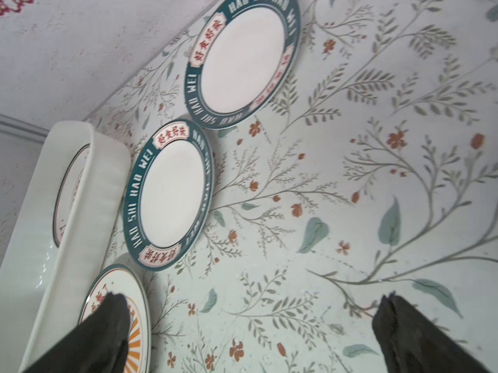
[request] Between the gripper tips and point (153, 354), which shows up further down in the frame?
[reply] Point (153, 354) is further down in the frame.
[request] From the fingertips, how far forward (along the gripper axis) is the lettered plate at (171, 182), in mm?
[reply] Approximately 240 mm.
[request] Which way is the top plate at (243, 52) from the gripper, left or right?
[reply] Hmm, left.
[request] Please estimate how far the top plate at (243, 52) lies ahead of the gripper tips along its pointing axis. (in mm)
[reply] Approximately 284 mm.
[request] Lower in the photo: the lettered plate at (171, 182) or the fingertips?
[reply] The fingertips are lower in the photo.
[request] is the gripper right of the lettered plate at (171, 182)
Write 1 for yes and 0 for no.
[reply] 1
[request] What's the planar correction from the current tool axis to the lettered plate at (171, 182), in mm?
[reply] Move 113 mm to the left and 93 mm down.
